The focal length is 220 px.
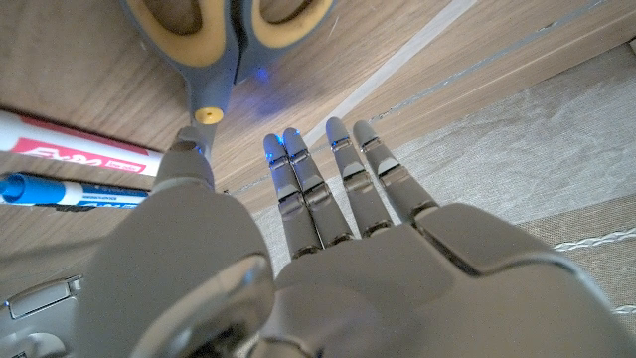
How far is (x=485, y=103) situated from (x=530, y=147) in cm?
11.1

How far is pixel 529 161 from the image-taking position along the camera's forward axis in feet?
1.382

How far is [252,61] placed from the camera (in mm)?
114

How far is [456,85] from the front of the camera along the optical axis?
11.11 inches

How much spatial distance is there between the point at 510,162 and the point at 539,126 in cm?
7.5

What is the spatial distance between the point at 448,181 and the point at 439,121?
125 millimetres

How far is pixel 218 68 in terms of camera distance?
10.7 cm

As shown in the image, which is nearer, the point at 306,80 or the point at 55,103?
the point at 55,103

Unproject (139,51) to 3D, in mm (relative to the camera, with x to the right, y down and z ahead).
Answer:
(-79, -56, 101)

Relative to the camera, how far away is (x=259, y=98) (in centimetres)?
16.6

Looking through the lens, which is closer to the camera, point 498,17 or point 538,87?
point 498,17

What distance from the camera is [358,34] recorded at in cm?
14.0

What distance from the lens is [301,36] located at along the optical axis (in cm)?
11.3

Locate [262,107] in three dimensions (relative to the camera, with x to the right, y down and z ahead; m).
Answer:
(-0.041, -0.057, 0.178)

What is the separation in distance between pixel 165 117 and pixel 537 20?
0.325 m

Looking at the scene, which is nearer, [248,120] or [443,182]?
[248,120]

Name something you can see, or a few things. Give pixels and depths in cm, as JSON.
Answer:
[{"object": "red marker", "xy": [80, 153], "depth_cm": 12.7}]

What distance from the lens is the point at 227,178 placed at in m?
0.306
